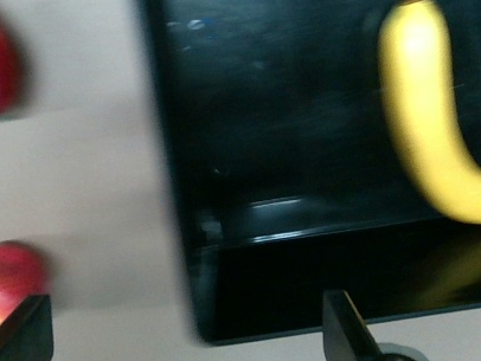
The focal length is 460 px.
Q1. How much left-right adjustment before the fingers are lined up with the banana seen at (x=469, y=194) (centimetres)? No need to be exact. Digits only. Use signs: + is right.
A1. 19

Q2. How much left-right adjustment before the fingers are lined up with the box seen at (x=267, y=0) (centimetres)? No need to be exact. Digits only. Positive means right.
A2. 4

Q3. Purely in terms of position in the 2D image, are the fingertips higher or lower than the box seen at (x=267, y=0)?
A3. lower

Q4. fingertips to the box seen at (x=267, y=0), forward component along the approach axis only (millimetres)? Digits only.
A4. 174

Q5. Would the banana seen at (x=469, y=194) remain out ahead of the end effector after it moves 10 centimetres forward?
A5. yes

